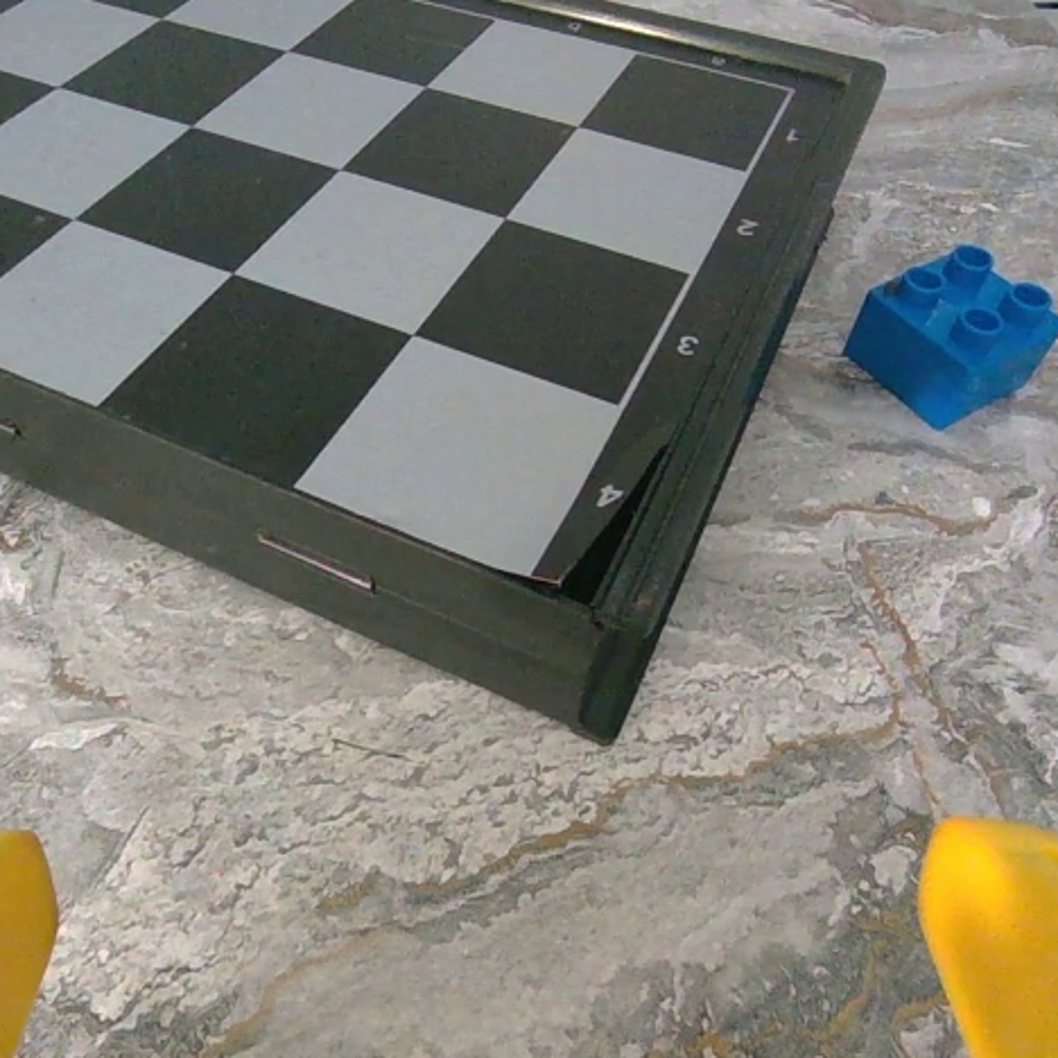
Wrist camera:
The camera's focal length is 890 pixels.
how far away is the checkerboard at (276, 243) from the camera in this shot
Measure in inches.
Around 6.9 inches.
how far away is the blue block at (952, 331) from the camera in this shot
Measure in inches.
Around 7.8 inches.
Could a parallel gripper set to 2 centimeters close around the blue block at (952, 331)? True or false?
false
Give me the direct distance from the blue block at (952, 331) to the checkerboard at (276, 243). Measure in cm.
14.9 centimeters or so.
